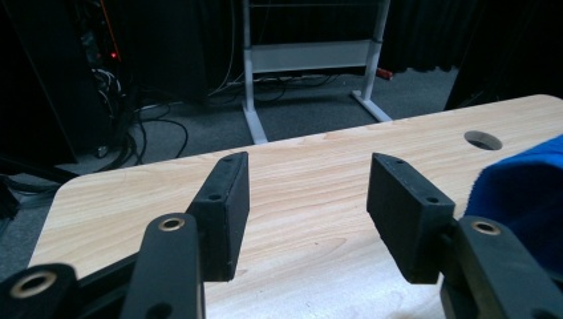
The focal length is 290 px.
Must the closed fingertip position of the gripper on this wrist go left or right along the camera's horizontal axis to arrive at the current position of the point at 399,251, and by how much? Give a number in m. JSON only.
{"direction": "right", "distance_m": 0.025}

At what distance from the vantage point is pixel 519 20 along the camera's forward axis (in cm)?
114.0

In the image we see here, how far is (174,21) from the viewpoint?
1296 millimetres

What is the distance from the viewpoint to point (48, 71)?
1018 mm

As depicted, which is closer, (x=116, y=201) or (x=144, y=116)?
(x=116, y=201)

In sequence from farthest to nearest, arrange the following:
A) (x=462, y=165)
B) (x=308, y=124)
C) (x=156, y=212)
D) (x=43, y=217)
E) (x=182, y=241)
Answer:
(x=308, y=124) > (x=43, y=217) > (x=462, y=165) > (x=156, y=212) > (x=182, y=241)

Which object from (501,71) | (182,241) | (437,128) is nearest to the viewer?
(182,241)

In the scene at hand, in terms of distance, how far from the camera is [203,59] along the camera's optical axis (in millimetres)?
1338

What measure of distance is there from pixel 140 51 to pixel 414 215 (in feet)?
5.916

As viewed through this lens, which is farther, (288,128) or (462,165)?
(288,128)

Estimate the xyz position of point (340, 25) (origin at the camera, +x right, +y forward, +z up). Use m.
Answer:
(0.393, 1.922, 0.896)

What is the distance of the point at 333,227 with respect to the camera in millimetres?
290

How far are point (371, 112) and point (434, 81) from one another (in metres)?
0.834

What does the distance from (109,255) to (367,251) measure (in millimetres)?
237

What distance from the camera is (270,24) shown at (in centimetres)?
178.3

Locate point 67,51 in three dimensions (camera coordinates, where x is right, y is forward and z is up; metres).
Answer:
(-0.768, 1.021, 0.388)

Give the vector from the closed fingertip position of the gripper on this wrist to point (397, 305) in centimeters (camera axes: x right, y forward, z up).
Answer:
(8.4, 11.8, -11.0)

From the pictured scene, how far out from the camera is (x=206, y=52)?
1.769 metres

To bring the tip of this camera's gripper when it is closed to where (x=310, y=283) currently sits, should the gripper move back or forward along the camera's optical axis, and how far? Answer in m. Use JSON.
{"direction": "forward", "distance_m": 0.131}

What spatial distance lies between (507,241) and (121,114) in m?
1.631

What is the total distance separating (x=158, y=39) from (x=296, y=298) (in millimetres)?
1517

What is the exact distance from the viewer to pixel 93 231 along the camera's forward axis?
0.281 m

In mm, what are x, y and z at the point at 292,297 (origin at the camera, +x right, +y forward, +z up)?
(9, 235, -112)

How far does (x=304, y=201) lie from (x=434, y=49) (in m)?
2.410

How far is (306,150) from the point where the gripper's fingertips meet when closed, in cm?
27.6

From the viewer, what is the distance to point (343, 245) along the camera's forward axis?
27.5cm

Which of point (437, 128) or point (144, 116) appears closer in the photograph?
point (437, 128)
